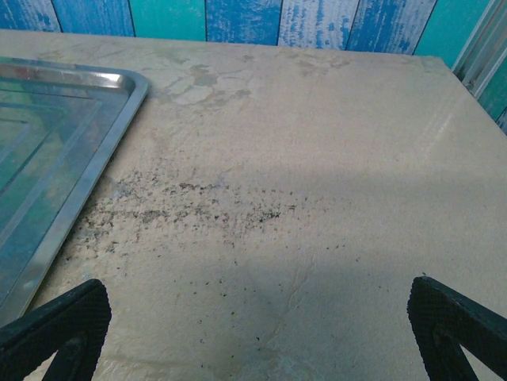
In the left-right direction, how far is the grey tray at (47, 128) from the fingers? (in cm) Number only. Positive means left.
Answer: +18.2
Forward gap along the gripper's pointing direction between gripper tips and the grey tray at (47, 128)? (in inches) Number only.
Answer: 7.4
